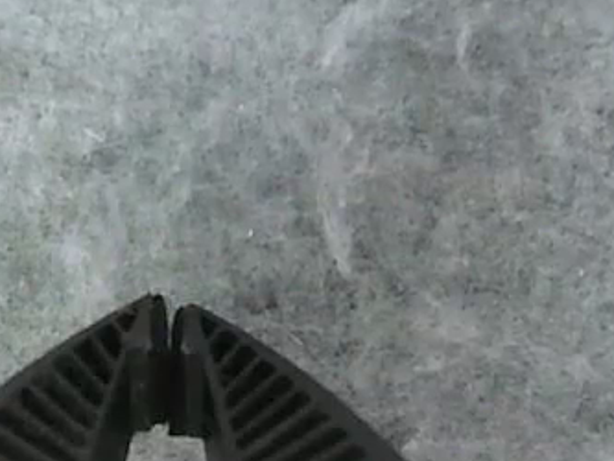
is point column 98, row 382 more distant from the lens than point column 419, row 329
(yes/no) Answer: No
Estimate the true distance between point column 144, row 443 and point column 98, row 382. Measure in centimeters. Answer in a sentence. Answer: The direct distance between point column 144, row 443 and point column 98, row 382 works out to 3.9 centimetres.
In the actual world, point column 334, row 59 is how far from point column 301, row 172? Measure in centimeters. Answer in a sentence. Answer: The actual distance between point column 334, row 59 and point column 301, row 172 is close to 2.1 centimetres.
Next, the distance between point column 150, row 236 and point column 83, row 118. Measure in centimeters. Answer in a sentence. Answer: The vector from point column 150, row 236 to point column 83, row 118 has a length of 2.4 centimetres.
Work out how far point column 301, row 172 is from the camera's viewpoint. Measure in centimeters. Answer in a sentence. Answer: Measured from the camera, point column 301, row 172 is 15.1 centimetres away.
Where along the depth axis is point column 150, row 236, counting from the camera? Measure in centimeters. Answer in a sentence. Answer: The camera sees point column 150, row 236 at a depth of 14.6 centimetres.
